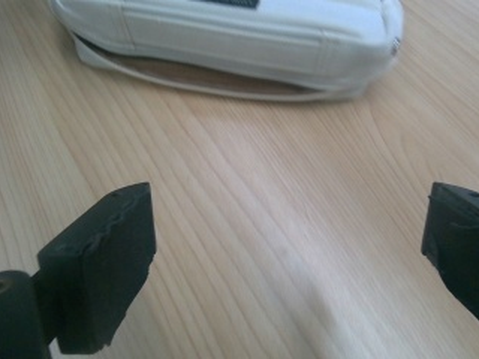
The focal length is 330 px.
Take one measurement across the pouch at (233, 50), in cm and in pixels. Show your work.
True size ≈ 20.5 cm
Opposite edges: (77, 50), (397, 50)
Size in the image = 397 - 77 = 320 px
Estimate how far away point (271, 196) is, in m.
0.184
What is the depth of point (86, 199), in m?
0.178
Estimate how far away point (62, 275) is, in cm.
6.0
